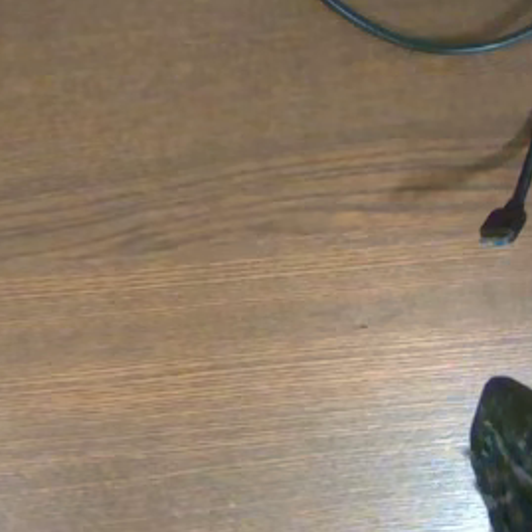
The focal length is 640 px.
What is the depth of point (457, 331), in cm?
32.6
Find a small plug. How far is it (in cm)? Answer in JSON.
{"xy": [505, 220], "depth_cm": 33.4}
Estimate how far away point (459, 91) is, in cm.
34.4
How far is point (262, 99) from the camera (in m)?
0.343
